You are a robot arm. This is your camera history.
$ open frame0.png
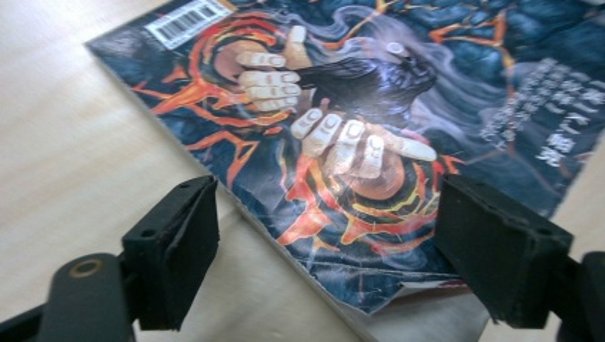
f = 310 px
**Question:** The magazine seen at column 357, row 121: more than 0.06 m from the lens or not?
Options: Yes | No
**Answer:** Yes

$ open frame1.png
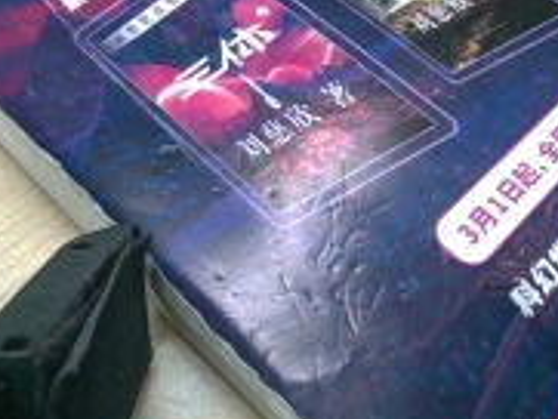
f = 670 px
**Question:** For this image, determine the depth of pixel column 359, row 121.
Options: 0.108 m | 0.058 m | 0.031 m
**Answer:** 0.108 m

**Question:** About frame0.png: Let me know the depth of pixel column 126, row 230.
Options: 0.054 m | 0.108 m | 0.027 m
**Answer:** 0.108 m

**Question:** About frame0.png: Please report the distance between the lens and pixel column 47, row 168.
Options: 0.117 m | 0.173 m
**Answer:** 0.117 m

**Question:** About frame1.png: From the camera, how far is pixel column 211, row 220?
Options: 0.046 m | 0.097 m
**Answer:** 0.097 m

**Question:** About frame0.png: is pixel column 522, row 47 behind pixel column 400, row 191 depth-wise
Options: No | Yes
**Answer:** Yes

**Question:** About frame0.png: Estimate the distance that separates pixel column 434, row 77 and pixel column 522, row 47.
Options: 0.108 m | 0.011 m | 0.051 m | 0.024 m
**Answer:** 0.051 m

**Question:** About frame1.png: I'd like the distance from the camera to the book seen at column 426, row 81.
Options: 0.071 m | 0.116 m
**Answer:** 0.116 m

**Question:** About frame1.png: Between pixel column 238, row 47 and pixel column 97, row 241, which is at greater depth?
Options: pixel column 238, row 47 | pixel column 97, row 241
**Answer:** pixel column 238, row 47

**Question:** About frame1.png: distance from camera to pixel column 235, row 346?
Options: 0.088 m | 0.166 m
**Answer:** 0.088 m

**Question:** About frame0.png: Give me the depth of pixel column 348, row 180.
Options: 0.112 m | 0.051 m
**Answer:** 0.112 m

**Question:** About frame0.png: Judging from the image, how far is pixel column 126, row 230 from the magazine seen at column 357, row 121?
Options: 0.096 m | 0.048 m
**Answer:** 0.096 m

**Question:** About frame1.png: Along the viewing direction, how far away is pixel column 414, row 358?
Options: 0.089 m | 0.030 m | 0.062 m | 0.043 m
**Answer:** 0.089 m

